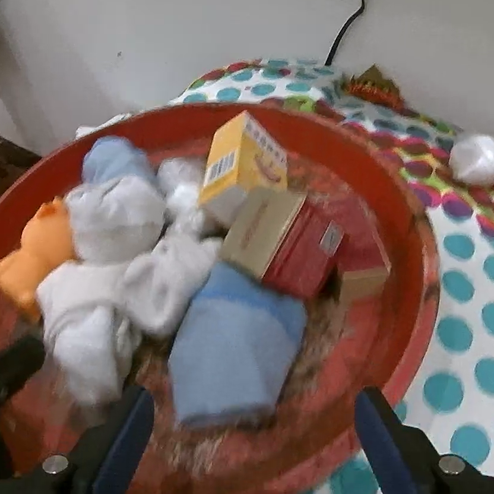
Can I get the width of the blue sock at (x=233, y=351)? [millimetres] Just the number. 56
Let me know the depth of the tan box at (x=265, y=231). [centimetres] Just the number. 17.4
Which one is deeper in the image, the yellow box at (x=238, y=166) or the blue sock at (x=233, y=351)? yellow box
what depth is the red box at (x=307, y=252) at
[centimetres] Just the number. 17.5
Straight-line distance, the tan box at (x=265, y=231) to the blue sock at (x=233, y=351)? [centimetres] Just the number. 5.9
